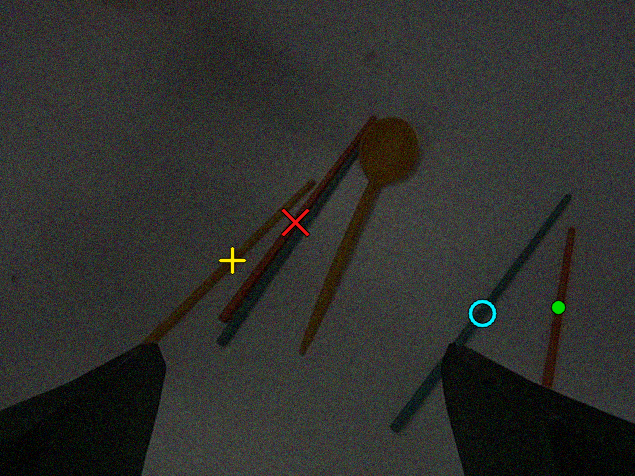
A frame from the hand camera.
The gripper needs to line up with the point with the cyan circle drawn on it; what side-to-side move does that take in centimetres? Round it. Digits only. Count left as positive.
-12
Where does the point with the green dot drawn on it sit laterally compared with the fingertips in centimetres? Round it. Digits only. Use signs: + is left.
-16
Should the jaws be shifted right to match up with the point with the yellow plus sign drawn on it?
no
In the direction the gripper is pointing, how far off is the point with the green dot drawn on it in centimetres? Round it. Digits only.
11
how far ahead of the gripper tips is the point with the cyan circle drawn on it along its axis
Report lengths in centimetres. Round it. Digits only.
12
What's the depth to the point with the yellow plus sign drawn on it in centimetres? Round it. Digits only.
38
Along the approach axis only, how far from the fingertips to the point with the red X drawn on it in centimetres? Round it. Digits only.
19
